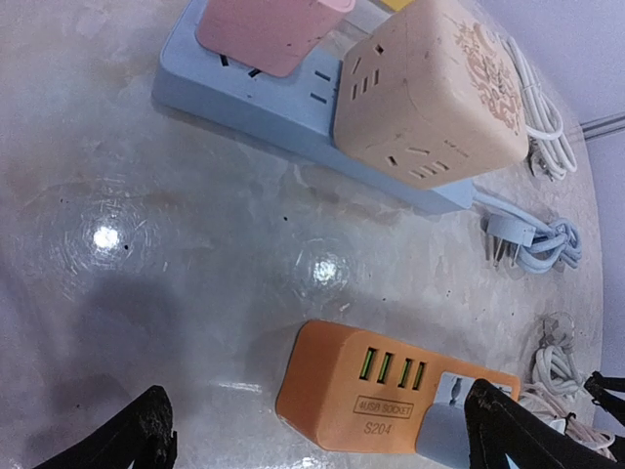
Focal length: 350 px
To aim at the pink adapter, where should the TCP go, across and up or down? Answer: 16 millimetres to the left, 102 millimetres up
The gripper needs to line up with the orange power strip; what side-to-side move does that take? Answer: 16 millimetres to the right
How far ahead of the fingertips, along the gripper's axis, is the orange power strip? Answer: 19 millimetres
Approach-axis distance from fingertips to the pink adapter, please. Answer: 58 millimetres
